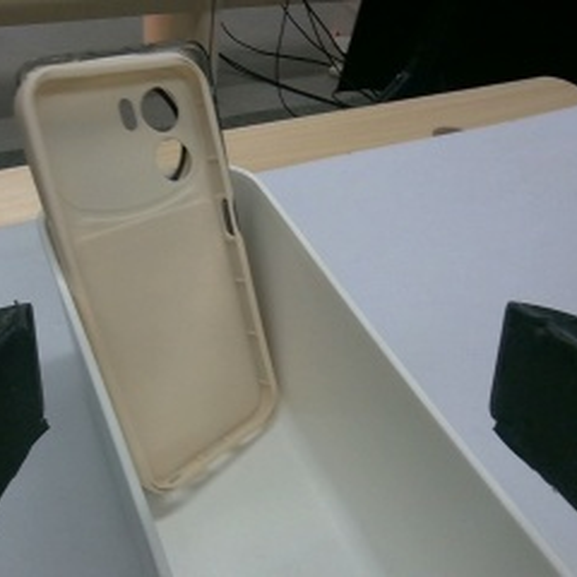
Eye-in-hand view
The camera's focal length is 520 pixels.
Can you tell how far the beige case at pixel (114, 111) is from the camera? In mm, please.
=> 199 millimeters
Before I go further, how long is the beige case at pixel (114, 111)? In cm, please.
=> 17.2 centimeters
